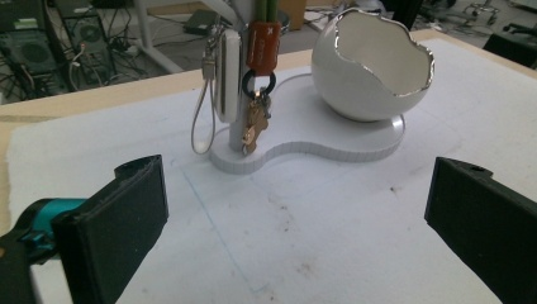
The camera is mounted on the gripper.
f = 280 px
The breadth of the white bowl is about 0.126 m.
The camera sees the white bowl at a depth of 0.279 m.
